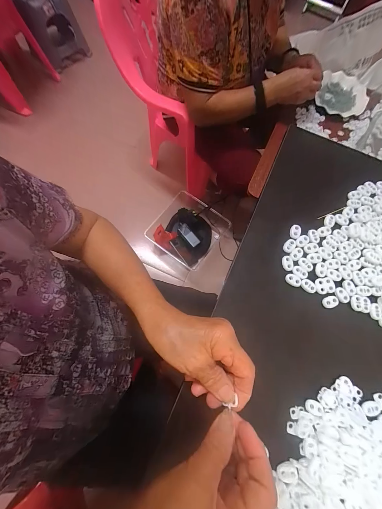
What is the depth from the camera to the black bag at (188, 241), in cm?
107.4
